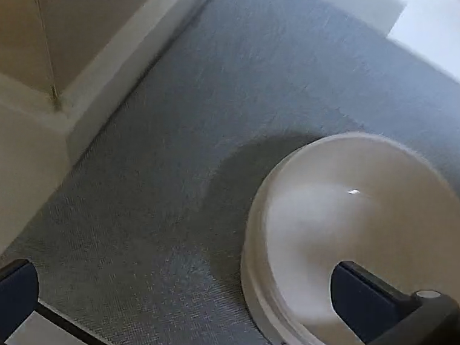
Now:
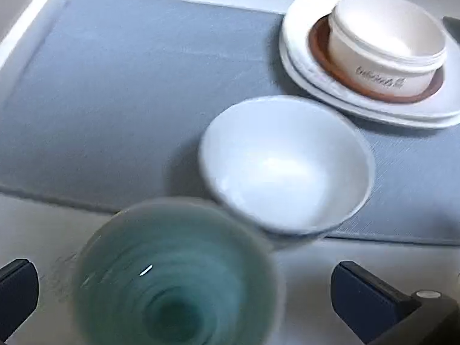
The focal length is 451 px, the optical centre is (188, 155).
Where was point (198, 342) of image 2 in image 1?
out of view
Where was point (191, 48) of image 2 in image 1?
[388, 131]
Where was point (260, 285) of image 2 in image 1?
out of view
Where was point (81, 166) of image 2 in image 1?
[190, 310]
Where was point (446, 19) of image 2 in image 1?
out of view
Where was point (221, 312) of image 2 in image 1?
out of view
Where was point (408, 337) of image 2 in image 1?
on the gripper
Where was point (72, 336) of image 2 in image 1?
out of view
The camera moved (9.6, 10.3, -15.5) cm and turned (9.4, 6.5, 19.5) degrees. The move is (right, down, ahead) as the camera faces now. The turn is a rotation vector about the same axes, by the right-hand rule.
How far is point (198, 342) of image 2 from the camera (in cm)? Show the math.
In image 1: out of view, so can't triangulate
Estimated depth ≈ 26.3 cm
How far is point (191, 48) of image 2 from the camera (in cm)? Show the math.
In image 1: (388, 131)
Lens distortion: too large to triangulate
Estimated depth ≈ 45.7 cm
